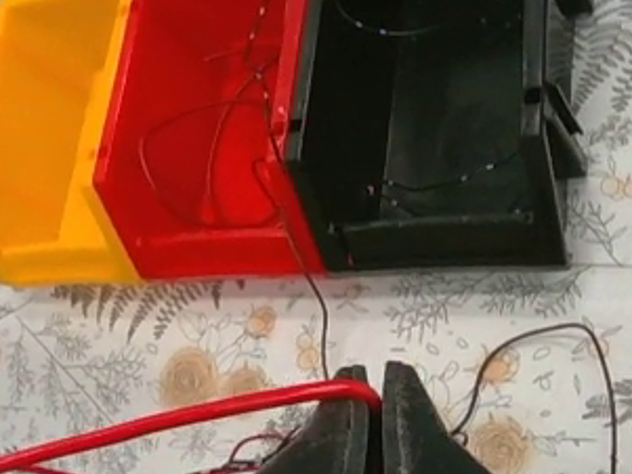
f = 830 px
Looking at this photo, what's the depth of the spot at pixel <494, 380>?
a: 68.7 centimeters
b: 11.1 centimeters
c: 20.4 centimeters
d: 37.4 centimeters
Answer: d: 37.4 centimeters
I'd like to know the distance between the spot at pixel <578, 13> and the spot at pixel <494, 380>.
a: 31.7 centimeters
b: 18.7 centimeters
Answer: b: 18.7 centimeters
At what distance from the camera does the spot at pixel <498, 219> appear?
a: 20.8 centimeters
b: 34.9 centimeters
Answer: b: 34.9 centimeters
